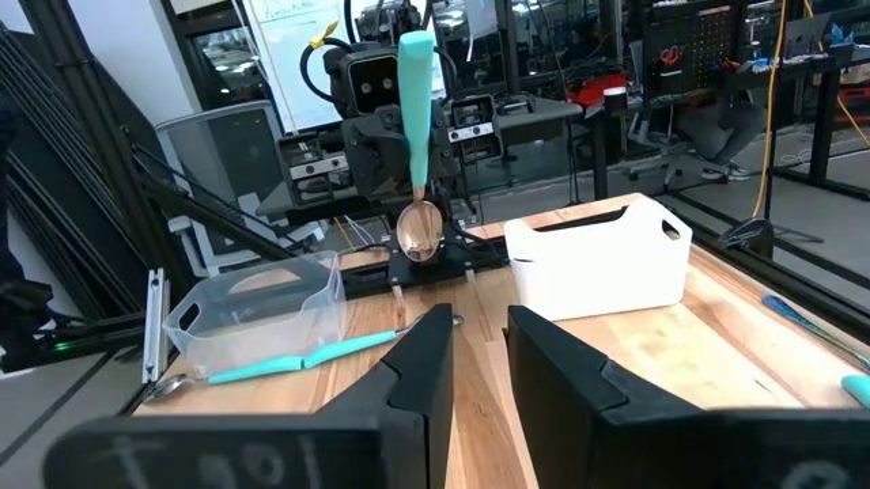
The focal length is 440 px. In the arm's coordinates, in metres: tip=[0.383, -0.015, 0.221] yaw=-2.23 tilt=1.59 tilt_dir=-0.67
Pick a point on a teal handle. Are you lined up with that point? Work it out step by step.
Teal handle: at (415, 41)
Spot straight below the gripper: below the picture
Gap right in the picture ~ -0.011 m
Gap up in the picture ~ 0.163 m
Picture right, in the arm's axes = (cos(yaw), sin(yaw)) = (cos(-2.23), sin(-2.23)) = (-0.612, -0.790)
Picture up, in the arm's axes = (-sin(yaw), cos(yaw)) = (0.790, -0.612)
Move = gap right * picture right + gap up * picture up = -0.011 * (-0.612, -0.790) + 0.163 * (0.790, -0.612) = (0.136, -0.091) m
Target = tip + move = (0.383, -0.015) + (0.136, -0.091) = (0.519, -0.106) m
Length of the move = sqrt(0.136**2 + (-0.091)**2) = 0.164 m
Lined up (within 0.02 m)? 0.164 >= 0.02, so no
